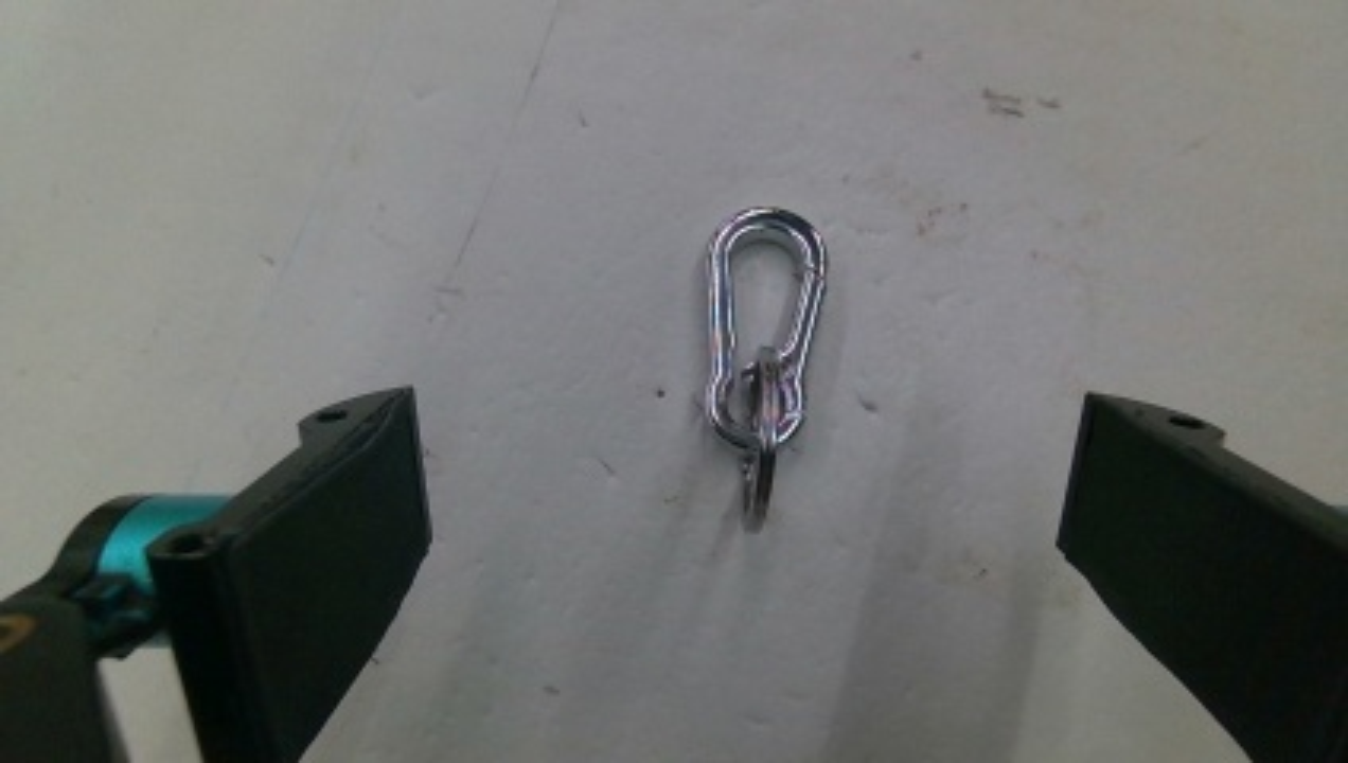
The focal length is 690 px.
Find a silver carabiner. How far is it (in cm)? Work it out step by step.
Pixel: (761, 227)
Opposite edges: (766, 208), (766, 516)
Apparent span = 516 − 208 = 308 px
Actual span ≈ 6.1 cm
Distance = focal length × actual span ÷ apparent span = 690 × 6.1 ÷ 308 = 13.7 cm
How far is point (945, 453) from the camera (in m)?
0.124
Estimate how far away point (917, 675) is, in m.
0.113
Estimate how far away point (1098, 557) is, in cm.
8.8
